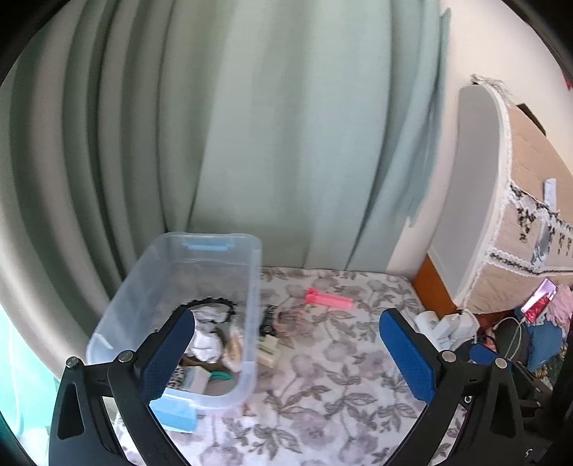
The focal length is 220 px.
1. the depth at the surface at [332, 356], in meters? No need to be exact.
0.37 meters.
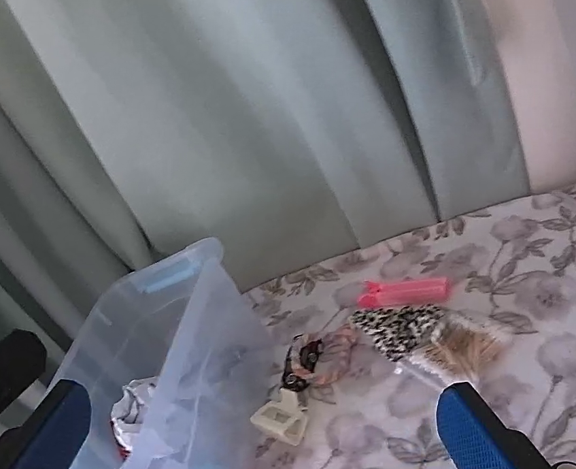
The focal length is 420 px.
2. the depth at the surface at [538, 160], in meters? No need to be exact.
0.46 meters.
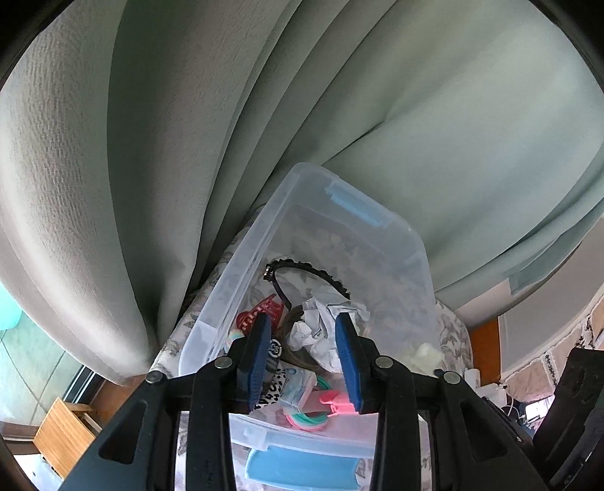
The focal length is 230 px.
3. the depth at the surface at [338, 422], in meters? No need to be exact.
0.26 meters.
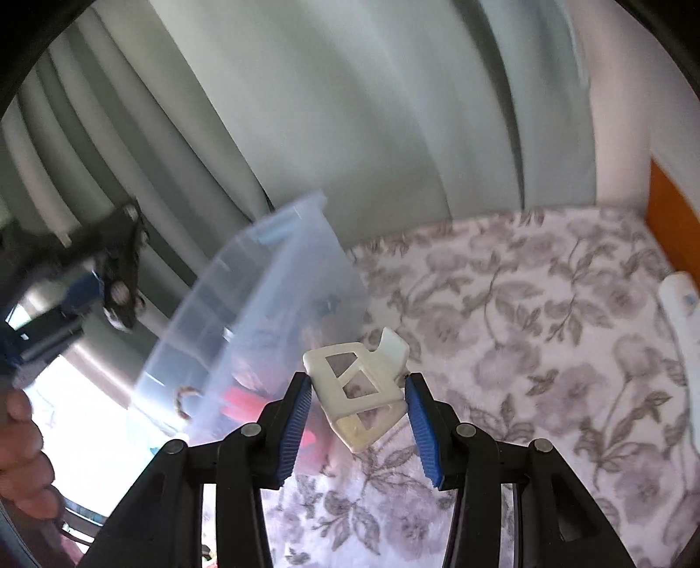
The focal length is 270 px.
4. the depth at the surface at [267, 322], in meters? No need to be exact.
0.20 meters.
